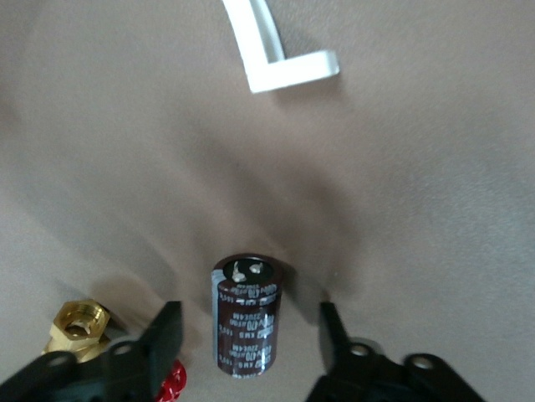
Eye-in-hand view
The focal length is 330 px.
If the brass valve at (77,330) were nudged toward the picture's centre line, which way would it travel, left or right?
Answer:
Right
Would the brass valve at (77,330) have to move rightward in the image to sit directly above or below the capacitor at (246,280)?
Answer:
Yes
